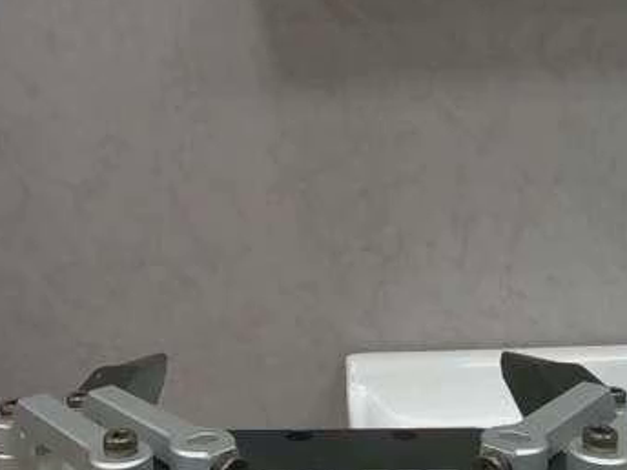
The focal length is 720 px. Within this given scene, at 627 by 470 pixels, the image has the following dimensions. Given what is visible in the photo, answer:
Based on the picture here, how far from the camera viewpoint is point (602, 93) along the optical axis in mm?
575

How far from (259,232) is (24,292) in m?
0.22

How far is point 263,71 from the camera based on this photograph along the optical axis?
0.57 meters

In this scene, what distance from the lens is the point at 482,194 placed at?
601 millimetres

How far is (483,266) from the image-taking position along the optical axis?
0.62 meters

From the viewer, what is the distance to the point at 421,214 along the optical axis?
1.993 feet

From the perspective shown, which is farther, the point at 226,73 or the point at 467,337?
the point at 467,337

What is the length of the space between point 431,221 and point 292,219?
0.385ft

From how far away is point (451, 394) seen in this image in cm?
62.3

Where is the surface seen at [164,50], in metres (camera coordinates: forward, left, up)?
(0.566, 0.119, 0.149)

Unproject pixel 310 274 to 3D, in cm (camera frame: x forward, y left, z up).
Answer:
(62.5, 0.2, -3.3)

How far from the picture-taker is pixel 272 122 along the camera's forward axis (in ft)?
1.91

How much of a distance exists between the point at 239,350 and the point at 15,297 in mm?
205

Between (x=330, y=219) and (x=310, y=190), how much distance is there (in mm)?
31

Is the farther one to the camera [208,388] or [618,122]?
[208,388]

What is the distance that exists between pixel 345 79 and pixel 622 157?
0.24 meters

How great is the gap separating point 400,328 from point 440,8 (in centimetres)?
27.5

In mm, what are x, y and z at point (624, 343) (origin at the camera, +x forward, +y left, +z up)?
(644, -276, -96)

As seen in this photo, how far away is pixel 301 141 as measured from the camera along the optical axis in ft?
1.93

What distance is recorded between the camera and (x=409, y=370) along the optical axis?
2.051 feet

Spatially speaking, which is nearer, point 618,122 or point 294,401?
point 618,122
